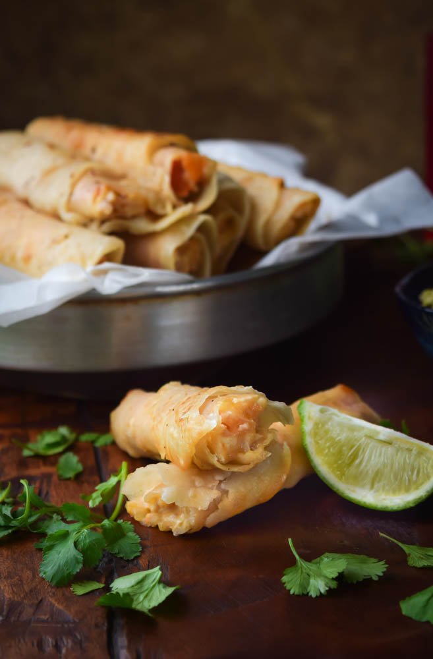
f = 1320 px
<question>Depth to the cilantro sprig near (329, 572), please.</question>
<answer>About 47.6 cm from the camera.</answer>
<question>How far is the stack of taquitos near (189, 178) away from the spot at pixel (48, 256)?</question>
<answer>I'd say 8.5 cm.</answer>
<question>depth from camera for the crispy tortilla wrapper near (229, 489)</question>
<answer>I'd estimate 51.2 cm.</answer>
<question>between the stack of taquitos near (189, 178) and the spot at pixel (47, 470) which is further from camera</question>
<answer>Farther: the stack of taquitos near (189, 178)</answer>
